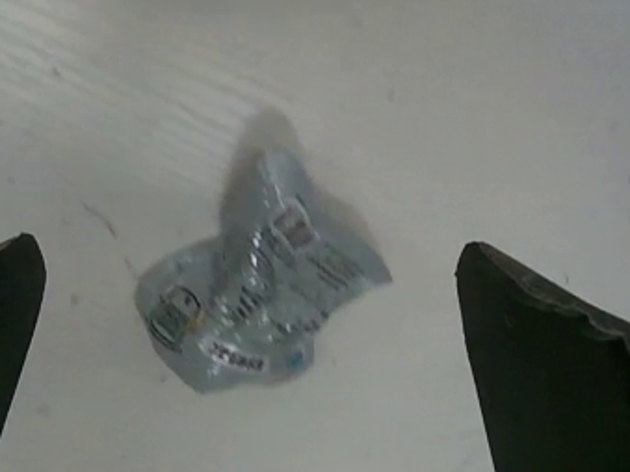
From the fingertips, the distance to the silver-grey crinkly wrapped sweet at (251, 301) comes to 11.4 cm.
